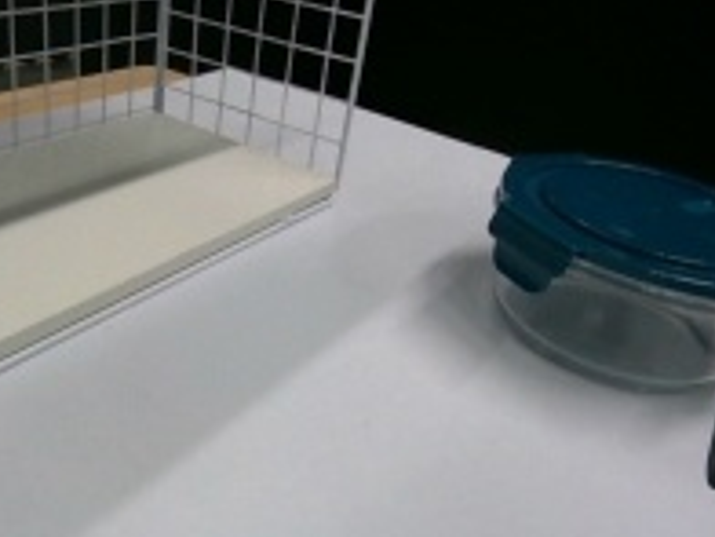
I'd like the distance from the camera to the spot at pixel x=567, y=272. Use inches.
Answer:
roughly 14.4 in
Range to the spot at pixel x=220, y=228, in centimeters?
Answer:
roughly 42.5 cm
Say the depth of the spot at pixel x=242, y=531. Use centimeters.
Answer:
roughly 25.8 cm
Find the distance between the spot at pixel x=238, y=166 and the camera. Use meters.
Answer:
roughly 0.508 m
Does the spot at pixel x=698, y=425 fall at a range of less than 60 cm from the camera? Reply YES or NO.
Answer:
YES
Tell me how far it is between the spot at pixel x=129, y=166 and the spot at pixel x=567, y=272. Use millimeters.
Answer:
roughly 264 mm
